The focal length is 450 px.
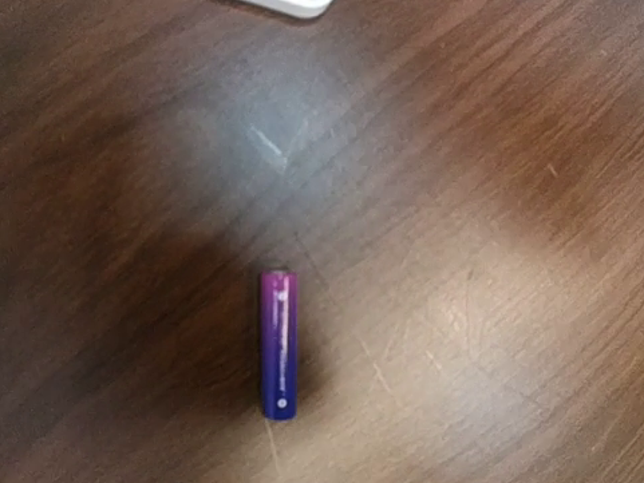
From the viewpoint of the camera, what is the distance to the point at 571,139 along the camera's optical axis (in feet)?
0.480

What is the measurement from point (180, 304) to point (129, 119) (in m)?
0.056

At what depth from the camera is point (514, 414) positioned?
148 mm

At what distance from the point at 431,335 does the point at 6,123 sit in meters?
0.150

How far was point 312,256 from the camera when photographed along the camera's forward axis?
0.430 feet

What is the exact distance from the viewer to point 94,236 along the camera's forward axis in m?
0.119

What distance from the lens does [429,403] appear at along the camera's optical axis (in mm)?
141

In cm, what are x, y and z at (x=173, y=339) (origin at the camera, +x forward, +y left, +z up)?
(12.5, 4.3, -2.8)

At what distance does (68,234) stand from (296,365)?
0.259 ft

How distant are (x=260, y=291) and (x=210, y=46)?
7.4 centimetres

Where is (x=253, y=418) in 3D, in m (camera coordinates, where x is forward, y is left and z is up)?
(0.130, 0.021, -0.054)

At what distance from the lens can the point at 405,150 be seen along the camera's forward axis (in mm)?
135

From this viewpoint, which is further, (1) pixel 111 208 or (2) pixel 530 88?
(2) pixel 530 88

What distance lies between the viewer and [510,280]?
0.144 meters

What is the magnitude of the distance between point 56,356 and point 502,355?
0.147 metres

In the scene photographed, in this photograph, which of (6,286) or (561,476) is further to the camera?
(561,476)

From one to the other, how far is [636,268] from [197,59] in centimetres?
18.1

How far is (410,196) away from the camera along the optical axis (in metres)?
0.136

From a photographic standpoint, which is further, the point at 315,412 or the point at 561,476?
the point at 561,476

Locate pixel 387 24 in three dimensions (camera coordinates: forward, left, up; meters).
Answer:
(0.132, -0.021, 0.069)

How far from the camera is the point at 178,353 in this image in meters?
0.125
